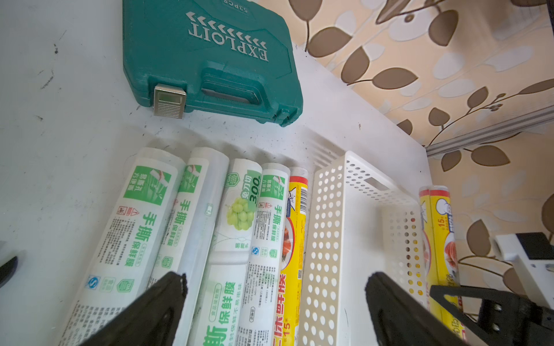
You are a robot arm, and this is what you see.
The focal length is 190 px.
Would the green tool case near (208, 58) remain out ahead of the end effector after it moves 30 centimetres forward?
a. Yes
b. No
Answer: b
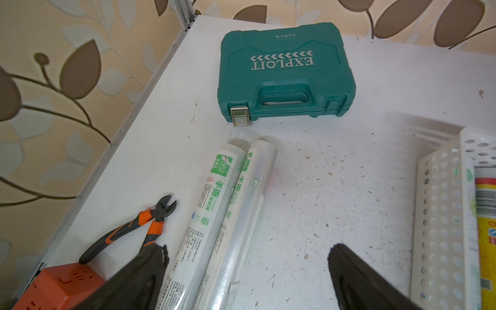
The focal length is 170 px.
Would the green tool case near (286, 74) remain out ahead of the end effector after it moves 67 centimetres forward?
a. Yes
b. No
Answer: b
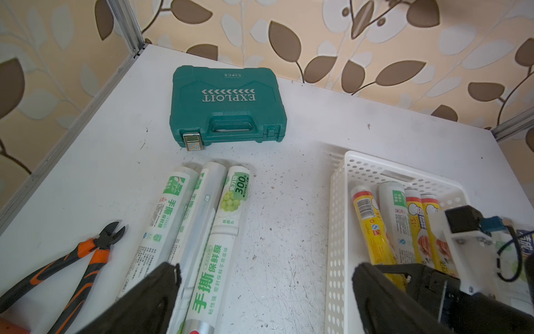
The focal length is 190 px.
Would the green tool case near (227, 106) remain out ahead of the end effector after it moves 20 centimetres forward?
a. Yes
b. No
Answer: a
